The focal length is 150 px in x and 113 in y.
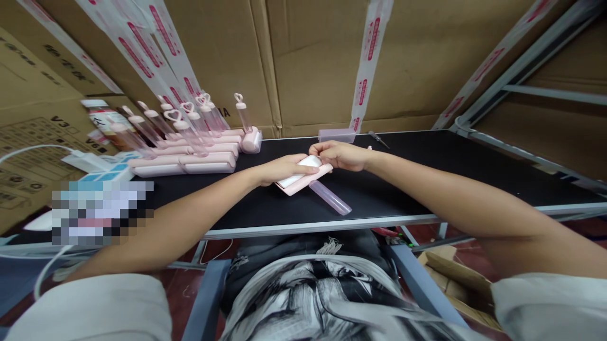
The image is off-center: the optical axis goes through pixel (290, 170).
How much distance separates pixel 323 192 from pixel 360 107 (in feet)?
1.273

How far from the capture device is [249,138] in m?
0.420

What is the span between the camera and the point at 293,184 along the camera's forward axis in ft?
0.951

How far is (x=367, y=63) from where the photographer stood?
1.205ft

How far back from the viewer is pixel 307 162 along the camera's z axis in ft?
0.984

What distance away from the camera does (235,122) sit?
46.7 centimetres

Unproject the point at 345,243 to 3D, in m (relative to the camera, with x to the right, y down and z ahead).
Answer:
(0.158, 0.277, 0.429)

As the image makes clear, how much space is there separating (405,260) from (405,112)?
56.7 centimetres

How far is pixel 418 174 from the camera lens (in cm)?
24.1

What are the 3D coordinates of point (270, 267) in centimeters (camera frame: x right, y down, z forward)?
(-5.0, 31.9, 37.0)

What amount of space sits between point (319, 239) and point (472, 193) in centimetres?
36.4

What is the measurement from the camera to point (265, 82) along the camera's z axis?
0.387m

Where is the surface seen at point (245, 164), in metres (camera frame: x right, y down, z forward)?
(-0.144, -0.021, 0.483)

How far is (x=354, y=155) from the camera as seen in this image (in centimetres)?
26.6

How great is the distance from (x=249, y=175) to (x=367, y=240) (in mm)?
453

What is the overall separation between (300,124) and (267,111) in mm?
115

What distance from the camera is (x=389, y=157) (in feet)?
0.840

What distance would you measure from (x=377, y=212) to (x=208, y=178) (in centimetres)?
41.7
